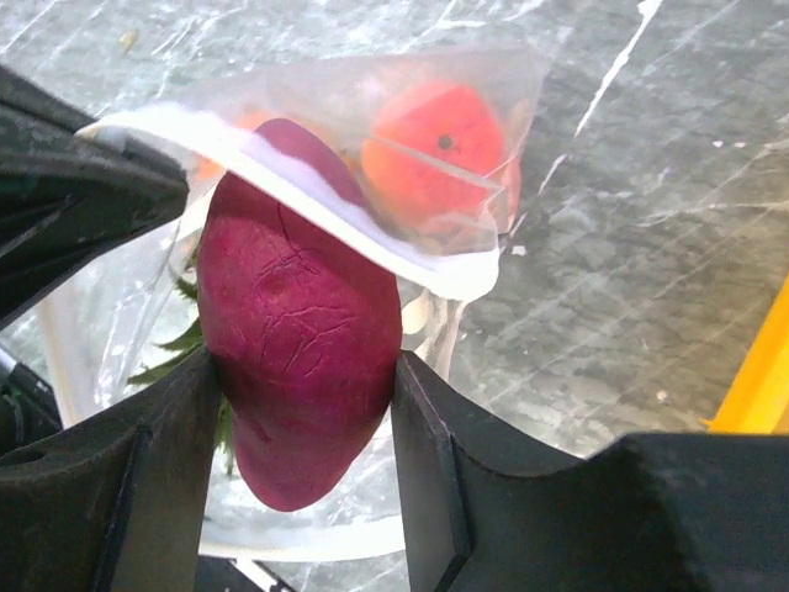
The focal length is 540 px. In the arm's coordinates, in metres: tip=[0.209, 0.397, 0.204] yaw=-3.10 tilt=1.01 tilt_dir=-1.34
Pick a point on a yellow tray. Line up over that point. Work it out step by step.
Yellow tray: pixel (783, 400)
Going straight down, the gripper lands at: (309, 360)
Gap right in the image ≈ 0.169 m
Gap up in the image ≈ -0.019 m
Image right, in the arm's axes = (cos(yaw), sin(yaw)) = (cos(-3.10), sin(-3.10)) = (-0.999, -0.042)
Image up, in the arm's axes = (-sin(yaw), cos(yaw)) = (0.042, -0.999)
Move = gap right · image right + gap up · image up = 0.169 · (-0.999, -0.042) + (-0.019) · (0.042, -0.999) = (-0.170, 0.012) m
Goal = tip + move = (0.209, 0.397) + (-0.170, 0.012) = (0.039, 0.409) m
Length of the move = √((-0.170)² + 0.012²) = 0.170 m
Lined up before moving (within 0.02 m)? 0.170 ≥ 0.02, so no
